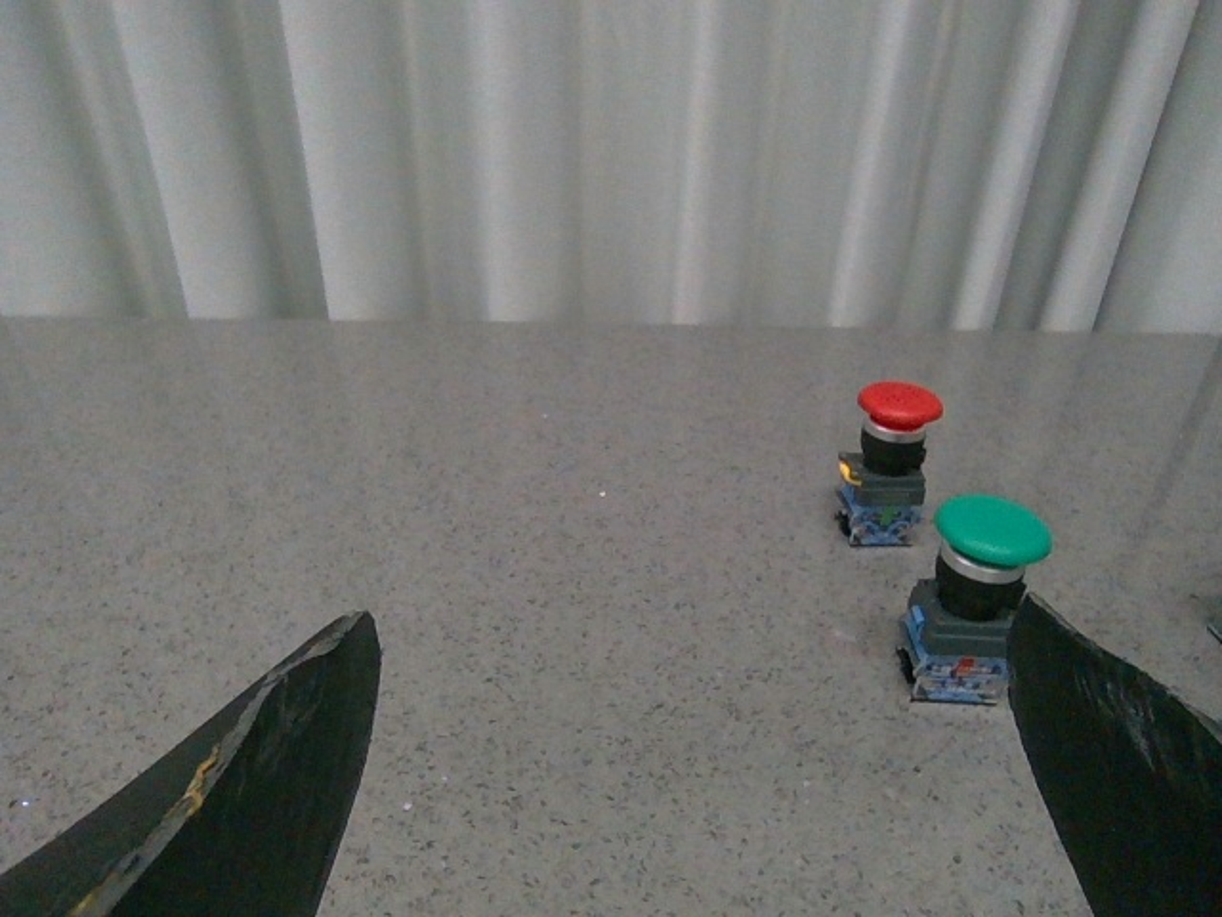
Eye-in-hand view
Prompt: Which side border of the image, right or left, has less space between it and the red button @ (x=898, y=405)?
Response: right

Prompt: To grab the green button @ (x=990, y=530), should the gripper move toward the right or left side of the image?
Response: right

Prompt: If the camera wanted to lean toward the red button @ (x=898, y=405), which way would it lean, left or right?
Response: right

